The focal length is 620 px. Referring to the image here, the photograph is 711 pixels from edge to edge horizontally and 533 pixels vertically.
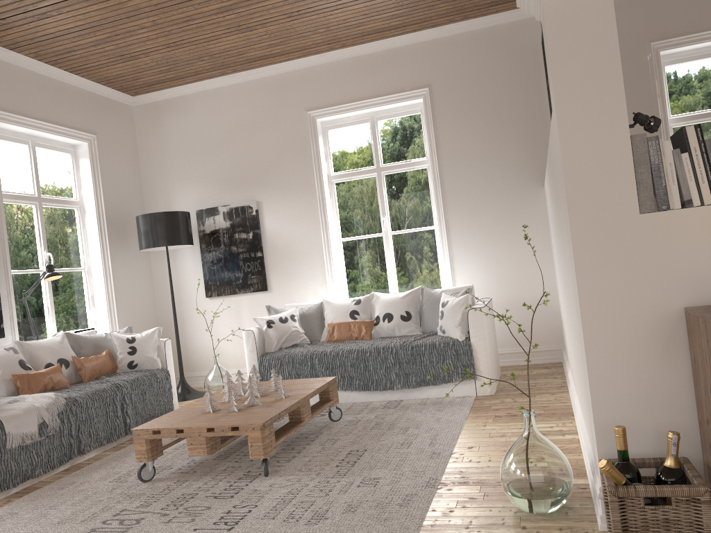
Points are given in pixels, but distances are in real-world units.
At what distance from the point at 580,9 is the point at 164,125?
5143 mm

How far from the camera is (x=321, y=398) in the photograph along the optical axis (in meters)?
4.10

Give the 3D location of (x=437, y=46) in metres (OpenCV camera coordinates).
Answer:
(0.74, -2.00, 5.61)

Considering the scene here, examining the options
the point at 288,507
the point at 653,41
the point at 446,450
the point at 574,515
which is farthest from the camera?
the point at 653,41

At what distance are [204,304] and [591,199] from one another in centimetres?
488

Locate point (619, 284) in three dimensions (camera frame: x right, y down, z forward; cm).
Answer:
(91, 6, 213)

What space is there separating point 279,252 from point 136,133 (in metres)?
2.07

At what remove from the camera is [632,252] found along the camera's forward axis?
6.94 ft

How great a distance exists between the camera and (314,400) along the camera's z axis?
4.82 metres

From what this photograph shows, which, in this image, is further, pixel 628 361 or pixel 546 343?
pixel 546 343

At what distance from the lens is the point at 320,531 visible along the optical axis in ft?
7.92

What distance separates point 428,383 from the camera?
451cm

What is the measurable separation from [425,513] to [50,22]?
4.32 m

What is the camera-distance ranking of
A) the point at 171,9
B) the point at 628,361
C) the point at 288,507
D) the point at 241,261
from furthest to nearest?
the point at 241,261 > the point at 171,9 > the point at 288,507 > the point at 628,361

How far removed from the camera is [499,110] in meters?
5.47

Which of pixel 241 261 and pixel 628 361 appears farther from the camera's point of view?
pixel 241 261

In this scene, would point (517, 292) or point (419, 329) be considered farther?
point (517, 292)

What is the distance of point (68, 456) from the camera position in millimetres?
3799

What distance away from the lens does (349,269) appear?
20.1ft

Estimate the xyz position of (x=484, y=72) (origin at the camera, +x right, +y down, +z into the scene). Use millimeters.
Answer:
(1150, -1733, 5499)

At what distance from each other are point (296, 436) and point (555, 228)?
2.08 m

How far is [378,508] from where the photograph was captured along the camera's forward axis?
101 inches

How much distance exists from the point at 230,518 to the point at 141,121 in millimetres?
4974
